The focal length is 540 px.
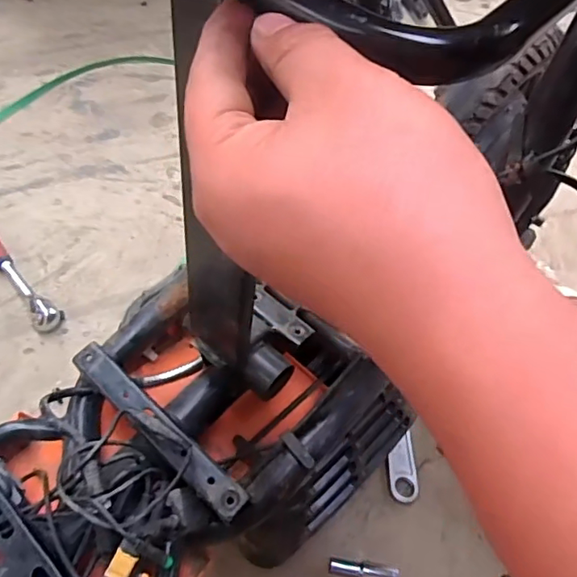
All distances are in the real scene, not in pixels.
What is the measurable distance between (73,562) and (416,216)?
394 millimetres

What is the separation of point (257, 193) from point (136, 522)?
1.059ft

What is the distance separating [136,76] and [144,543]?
1.021m

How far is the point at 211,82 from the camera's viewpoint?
172mm

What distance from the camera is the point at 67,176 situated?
0.968 meters

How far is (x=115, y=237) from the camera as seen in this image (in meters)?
0.903

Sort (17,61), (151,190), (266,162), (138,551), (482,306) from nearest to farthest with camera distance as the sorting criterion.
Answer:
(482,306)
(266,162)
(138,551)
(151,190)
(17,61)

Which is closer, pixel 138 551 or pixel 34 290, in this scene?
pixel 138 551

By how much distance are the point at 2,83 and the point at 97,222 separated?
0.454 m

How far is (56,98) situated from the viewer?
42.41 inches

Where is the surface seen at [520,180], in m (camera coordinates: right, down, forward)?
(0.150, -0.070, 0.354)

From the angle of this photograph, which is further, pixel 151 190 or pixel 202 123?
pixel 151 190

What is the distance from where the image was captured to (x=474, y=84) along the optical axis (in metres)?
0.525

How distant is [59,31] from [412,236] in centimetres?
135.3

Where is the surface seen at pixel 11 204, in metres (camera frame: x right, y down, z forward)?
(-0.477, -0.145, 0.922)

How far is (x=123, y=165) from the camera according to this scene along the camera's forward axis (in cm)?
99.7

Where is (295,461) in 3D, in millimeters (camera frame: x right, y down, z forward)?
(6, 139, 447)

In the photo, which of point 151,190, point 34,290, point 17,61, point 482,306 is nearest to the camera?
point 482,306

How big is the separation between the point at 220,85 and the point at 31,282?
0.771 metres

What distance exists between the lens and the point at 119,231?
2.990 ft

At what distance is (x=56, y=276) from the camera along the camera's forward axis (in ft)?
2.793

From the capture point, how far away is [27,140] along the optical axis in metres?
1.015

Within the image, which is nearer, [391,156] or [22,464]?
[391,156]
